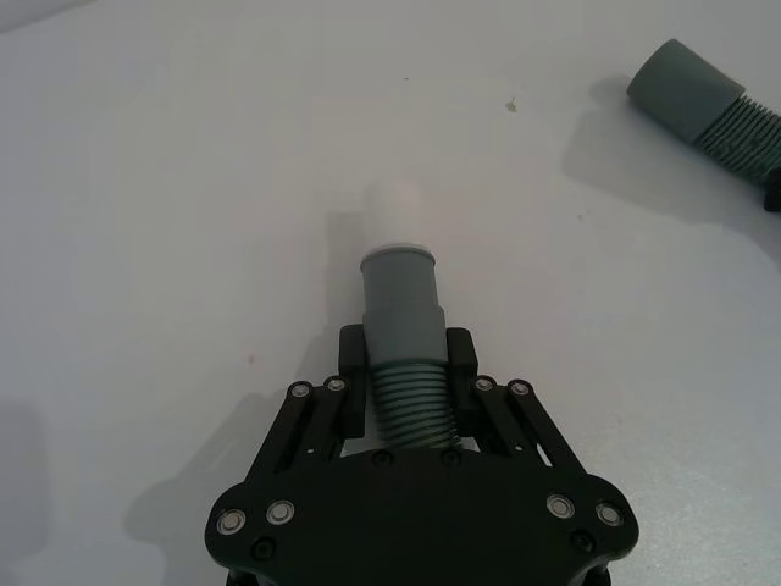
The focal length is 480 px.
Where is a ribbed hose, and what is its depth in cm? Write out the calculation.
Location: (413, 408)
Edges: (376, 414), (449, 402)
Apparent span = √((449 - 376)² + (414 - 402)²) = 74 px
Physical span ≈ 2.2 cm
Distance = focal length · physical span / apparent span = 480 · 2.2 / 74 = 14.3 cm
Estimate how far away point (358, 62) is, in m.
0.206
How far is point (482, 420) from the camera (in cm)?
12.9
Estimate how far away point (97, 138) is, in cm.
17.8
